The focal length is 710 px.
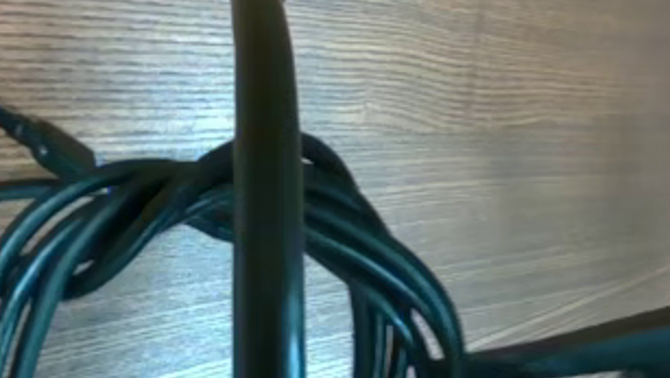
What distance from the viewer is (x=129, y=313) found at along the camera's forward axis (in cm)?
24.0

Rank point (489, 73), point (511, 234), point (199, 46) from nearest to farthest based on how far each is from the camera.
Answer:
1. point (199, 46)
2. point (489, 73)
3. point (511, 234)

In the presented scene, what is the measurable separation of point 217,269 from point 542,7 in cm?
23.5

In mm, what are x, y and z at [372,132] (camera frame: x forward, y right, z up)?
(314, 15, 24)

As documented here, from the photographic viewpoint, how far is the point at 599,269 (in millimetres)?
491

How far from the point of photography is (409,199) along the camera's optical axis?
0.337 metres

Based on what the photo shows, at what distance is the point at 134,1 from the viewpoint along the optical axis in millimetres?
227

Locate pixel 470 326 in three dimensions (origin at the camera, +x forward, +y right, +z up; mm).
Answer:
(390, 74, -76)

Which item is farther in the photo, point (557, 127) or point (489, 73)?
point (557, 127)

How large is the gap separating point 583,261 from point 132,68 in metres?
0.344

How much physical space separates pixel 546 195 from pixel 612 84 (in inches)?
3.53

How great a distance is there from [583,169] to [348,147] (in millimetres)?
209

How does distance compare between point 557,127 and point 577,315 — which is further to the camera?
point 577,315

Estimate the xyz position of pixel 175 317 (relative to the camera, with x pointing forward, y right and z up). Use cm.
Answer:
(25.3, -5.9, -4.7)

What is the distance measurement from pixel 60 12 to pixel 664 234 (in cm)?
49.0

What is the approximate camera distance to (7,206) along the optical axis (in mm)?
206

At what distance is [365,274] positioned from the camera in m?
0.151

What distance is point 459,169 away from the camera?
362mm

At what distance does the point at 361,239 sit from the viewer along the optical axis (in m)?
0.148

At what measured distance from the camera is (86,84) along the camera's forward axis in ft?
0.720

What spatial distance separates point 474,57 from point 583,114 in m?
0.119

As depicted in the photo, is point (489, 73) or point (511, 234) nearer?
point (489, 73)

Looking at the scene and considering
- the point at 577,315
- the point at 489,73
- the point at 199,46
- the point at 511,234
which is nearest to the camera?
the point at 199,46
